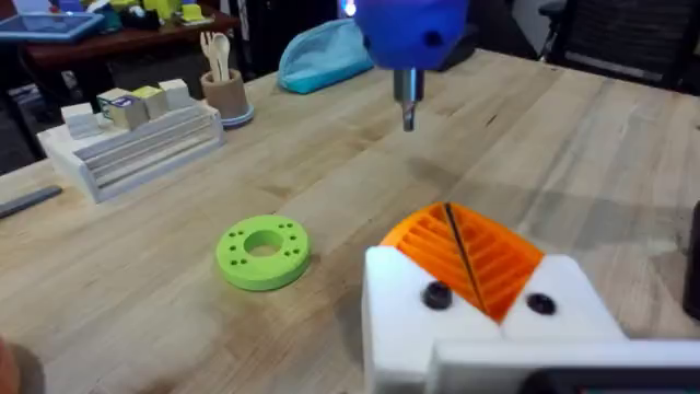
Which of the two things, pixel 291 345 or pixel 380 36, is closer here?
pixel 380 36

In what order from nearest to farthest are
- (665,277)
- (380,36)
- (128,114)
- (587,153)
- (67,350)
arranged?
(380,36) < (67,350) < (665,277) < (128,114) < (587,153)

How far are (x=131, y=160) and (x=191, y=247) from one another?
17.0 cm

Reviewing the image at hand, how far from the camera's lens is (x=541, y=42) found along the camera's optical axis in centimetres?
186.3

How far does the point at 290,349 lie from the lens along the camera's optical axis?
1.040ft

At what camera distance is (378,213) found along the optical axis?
0.451 metres

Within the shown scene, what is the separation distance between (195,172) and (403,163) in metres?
0.271

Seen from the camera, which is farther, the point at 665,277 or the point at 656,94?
the point at 656,94

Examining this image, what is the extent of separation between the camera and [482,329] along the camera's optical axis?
106mm

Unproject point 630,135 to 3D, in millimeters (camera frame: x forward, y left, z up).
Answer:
(611, -436, 101)

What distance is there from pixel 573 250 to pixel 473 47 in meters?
0.608

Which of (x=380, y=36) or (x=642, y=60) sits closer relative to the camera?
(x=380, y=36)

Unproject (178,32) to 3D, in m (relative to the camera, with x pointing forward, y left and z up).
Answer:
(1.361, 0.574, 0.576)

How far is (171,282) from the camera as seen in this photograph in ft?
1.209

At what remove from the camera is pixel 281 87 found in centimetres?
73.2

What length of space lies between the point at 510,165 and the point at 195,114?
0.430 meters

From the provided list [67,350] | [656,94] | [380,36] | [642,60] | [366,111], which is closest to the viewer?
[380,36]

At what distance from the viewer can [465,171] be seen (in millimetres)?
523

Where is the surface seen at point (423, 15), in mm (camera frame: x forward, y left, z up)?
(128, -25, 59)

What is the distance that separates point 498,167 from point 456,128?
0.114 m

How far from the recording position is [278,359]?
12.21 inches

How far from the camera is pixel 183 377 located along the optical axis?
0.298 meters

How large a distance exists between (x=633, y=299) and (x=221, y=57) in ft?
1.928
